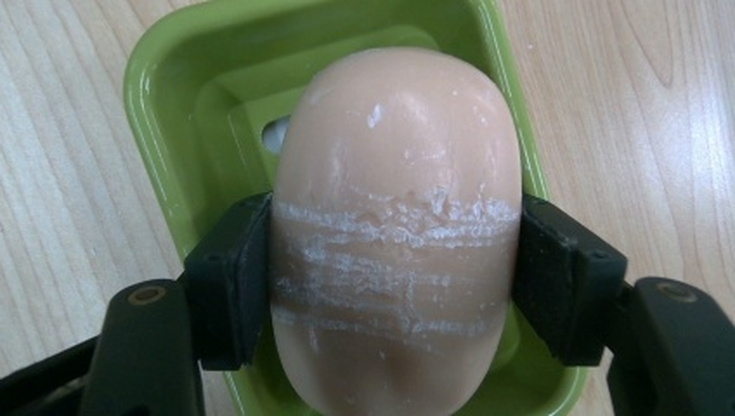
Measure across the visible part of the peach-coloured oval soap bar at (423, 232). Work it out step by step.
Physical size ≈ 5.3 cm
Endpoints: (273, 228), (516, 235)
Size in the image = √((516 − 273)² + (235 − 228)²) = 243 px
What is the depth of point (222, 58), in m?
0.100
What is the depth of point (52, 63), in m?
0.113
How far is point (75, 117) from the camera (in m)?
0.115
